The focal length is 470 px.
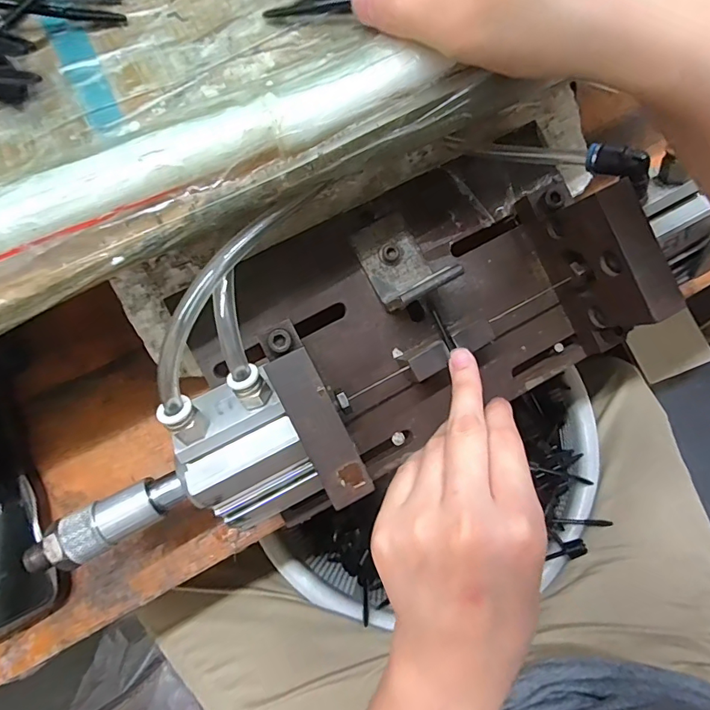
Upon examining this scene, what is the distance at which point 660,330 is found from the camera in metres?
0.818

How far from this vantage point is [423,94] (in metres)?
0.194

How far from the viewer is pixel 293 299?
0.274m

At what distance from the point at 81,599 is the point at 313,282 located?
22.8 cm

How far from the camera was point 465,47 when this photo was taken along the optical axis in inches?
6.68

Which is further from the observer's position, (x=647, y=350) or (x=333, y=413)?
(x=647, y=350)

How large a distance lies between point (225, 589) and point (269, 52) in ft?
1.370

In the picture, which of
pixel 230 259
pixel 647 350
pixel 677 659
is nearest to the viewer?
pixel 230 259

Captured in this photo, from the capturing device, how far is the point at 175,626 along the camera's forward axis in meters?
0.429

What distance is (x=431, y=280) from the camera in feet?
0.742

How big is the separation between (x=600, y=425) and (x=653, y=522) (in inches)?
4.13

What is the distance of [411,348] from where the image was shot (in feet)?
0.907

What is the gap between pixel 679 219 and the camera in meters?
0.227

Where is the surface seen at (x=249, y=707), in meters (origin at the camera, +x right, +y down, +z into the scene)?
(-0.085, 0.287, 0.393)

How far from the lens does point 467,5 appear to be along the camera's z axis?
0.159m

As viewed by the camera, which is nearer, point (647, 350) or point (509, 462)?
point (509, 462)

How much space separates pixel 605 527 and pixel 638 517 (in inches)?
1.19

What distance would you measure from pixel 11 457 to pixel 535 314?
0.333 meters

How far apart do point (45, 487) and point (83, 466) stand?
23 mm

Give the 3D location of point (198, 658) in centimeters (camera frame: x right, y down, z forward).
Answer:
(-13.1, 25.7, 41.0)

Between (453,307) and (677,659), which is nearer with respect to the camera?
(453,307)

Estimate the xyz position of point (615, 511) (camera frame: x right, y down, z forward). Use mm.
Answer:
(245, 146, 429)

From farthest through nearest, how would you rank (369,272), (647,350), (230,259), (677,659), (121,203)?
(647,350) > (677,659) > (369,272) > (230,259) > (121,203)
